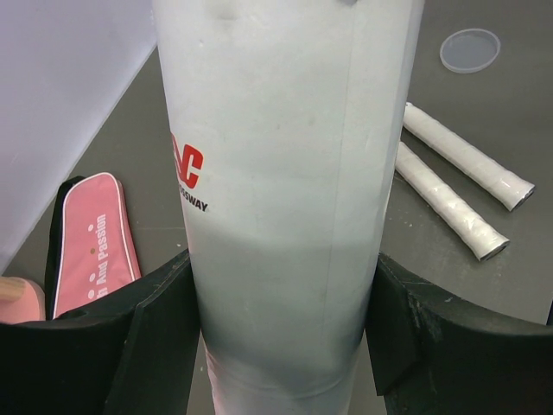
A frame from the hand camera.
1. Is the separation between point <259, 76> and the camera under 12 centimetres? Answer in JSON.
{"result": true}
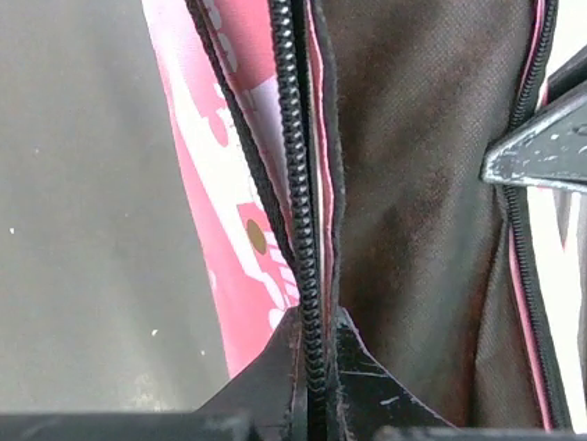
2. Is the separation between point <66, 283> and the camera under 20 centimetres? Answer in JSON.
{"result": false}
